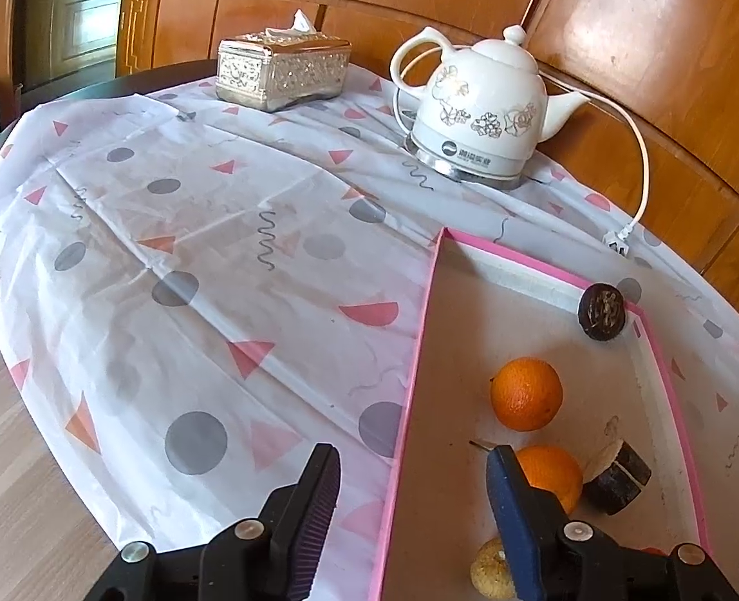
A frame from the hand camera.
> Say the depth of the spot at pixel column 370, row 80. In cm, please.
61.1 centimeters
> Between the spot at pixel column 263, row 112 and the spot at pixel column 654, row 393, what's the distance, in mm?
519 millimeters
